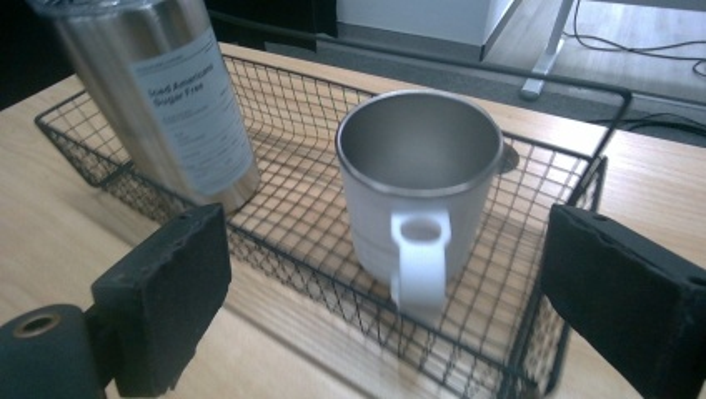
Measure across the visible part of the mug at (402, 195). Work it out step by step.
Real span ≈ 11.9 cm
Edge pixels: (367, 270), (452, 94)
Span in pixels = sqrt((452 - 367)^2 + (270 - 94)^2) = 195 px
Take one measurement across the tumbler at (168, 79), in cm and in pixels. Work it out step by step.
Real span ≈ 8.4 cm
Edge pixels: (108, 120), (218, 46)
Span in pixels = sqrt((218 - 108)^2 + (120 - 46)^2) = 133 px
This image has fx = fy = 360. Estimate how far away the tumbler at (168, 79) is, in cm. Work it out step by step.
Depth = focal length * real span / span in pixels = 360 * 8.4 / 133 = 22.7 cm
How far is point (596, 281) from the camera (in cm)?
7.5
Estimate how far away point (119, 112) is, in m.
0.219
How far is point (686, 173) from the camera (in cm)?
29.5
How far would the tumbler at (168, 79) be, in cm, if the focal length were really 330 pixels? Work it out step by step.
Depth = focal length * real span / span in pixels = 330 * 8.4 / 133 = 20.8 cm
